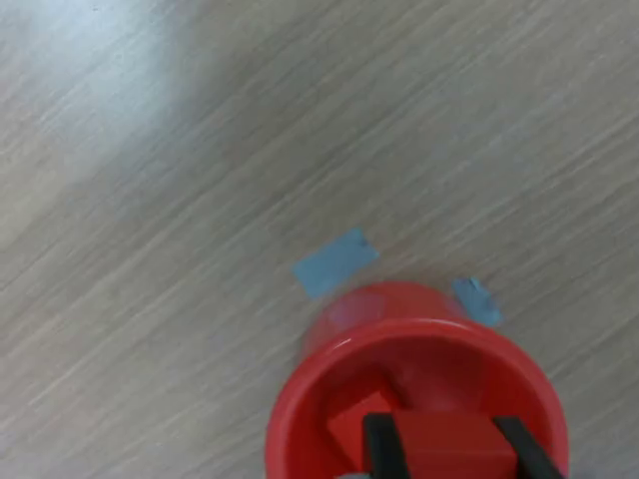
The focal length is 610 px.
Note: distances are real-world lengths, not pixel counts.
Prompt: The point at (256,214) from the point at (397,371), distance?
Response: about 9.0cm

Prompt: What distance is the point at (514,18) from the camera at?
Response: about 23.6cm

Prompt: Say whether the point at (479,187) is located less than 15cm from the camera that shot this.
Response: no

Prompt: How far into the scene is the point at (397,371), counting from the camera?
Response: about 26.1cm

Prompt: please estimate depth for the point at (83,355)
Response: about 26.6cm

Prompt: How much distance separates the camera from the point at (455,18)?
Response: about 23.7cm

